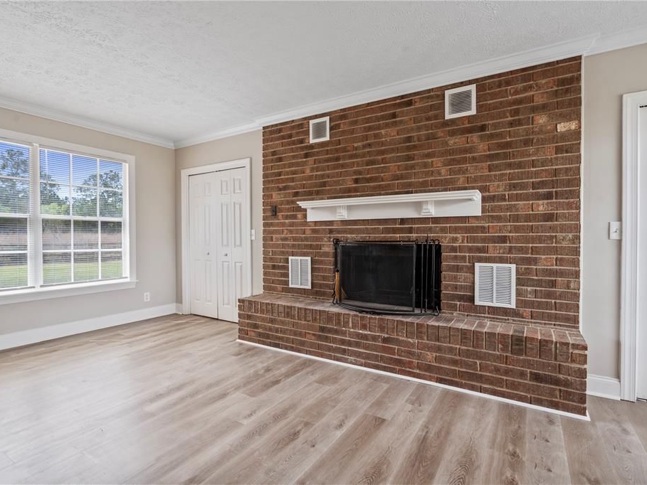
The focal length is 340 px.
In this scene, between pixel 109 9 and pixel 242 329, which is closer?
pixel 109 9

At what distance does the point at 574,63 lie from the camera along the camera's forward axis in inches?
96.8

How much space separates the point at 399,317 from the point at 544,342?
1076 mm

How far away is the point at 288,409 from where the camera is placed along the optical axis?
231 centimetres

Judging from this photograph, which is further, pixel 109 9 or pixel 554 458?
pixel 109 9

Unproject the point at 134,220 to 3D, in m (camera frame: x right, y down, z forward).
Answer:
(-2.57, -0.31, 4.70)

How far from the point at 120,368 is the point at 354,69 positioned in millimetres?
3346

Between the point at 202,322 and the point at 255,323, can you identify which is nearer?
the point at 255,323

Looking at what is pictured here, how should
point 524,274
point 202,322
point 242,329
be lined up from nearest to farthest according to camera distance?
point 524,274 → point 242,329 → point 202,322

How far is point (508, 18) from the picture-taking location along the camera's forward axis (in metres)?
2.17

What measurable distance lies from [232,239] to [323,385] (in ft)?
8.37

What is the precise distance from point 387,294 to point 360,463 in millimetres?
1556

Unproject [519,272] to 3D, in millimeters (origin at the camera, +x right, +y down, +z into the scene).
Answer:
(1580, 242, 2648)

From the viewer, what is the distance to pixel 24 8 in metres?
2.14

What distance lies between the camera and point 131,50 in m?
2.60

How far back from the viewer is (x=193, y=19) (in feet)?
7.26

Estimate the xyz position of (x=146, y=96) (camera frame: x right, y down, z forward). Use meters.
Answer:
(-1.77, -1.47, 3.45)

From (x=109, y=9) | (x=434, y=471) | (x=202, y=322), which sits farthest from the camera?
(x=202, y=322)

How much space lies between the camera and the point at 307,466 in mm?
1744

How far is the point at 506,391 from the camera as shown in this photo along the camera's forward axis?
2.40 meters

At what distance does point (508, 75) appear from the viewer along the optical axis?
8.85 feet

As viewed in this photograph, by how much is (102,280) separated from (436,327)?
4.13m

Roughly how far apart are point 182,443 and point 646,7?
3865 millimetres
